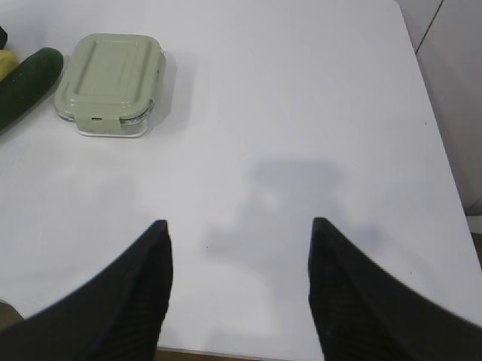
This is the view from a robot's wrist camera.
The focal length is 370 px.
How far must the end effector move forward until its tips are level with the pale green lunch box at (109, 89)? Use inches. Answer: 11.6
can u tell if the pale green lunch box at (109, 89) is left or right of gripper Answer: left
teleop check: sideways distance from claw to the cucumber at (34, 77)? Use inches. Answer: 9.2 to the left
How far away along the pointing direction is the cucumber at (34, 77) from the gripper fingertips? Use inches. Answer: 13.6
